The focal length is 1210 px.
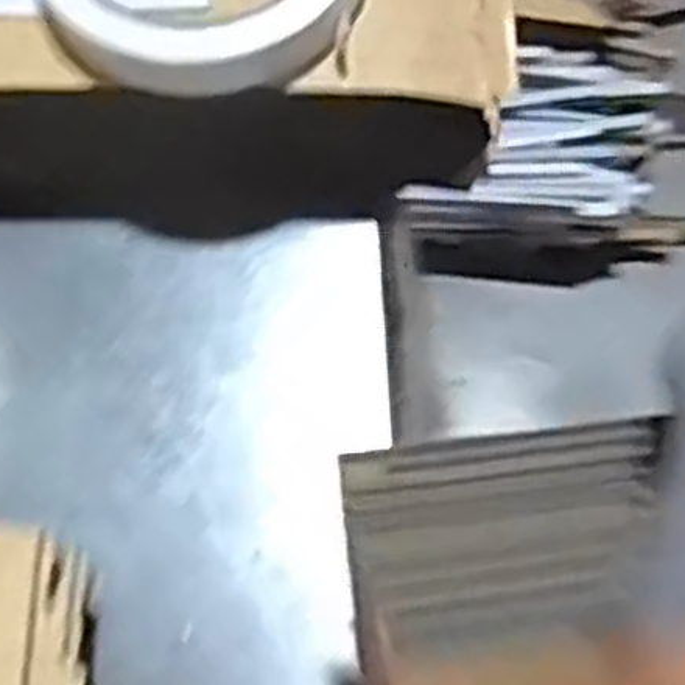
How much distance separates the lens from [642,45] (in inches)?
52.29

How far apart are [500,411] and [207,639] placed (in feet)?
2.928

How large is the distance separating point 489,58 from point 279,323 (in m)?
0.107

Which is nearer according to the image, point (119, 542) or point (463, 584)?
point (463, 584)

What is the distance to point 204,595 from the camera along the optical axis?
366 mm

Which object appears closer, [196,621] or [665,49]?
[196,621]

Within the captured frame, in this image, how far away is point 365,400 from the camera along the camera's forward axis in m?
0.386

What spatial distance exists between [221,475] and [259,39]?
0.131m

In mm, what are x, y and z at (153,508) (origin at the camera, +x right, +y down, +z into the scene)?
(-56, 49, 367)

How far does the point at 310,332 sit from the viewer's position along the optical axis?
0.389 metres

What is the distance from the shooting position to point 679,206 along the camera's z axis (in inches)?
50.43

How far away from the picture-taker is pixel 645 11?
4.373 feet

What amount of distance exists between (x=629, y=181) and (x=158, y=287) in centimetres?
89.4

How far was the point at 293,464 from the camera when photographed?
0.380m

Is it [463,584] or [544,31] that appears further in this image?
[544,31]

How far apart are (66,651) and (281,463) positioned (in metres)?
0.092

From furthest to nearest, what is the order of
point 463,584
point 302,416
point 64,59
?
point 302,416, point 64,59, point 463,584

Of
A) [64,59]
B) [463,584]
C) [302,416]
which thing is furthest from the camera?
[302,416]

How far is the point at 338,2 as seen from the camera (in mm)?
336

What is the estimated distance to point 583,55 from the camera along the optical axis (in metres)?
1.298

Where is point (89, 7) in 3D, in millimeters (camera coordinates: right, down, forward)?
(-71, -93, 332)

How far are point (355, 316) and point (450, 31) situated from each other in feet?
0.315

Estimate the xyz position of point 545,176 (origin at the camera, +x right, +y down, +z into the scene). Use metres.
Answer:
(0.199, -0.162, 1.178)
